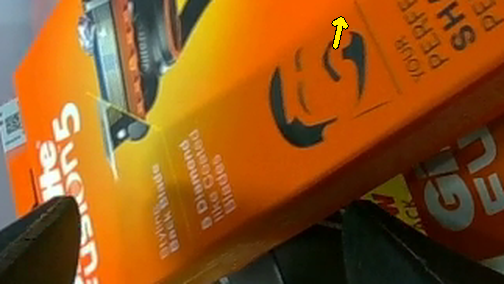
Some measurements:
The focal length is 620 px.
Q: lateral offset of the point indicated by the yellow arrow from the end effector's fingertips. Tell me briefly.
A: 2.6 cm to the right or so.
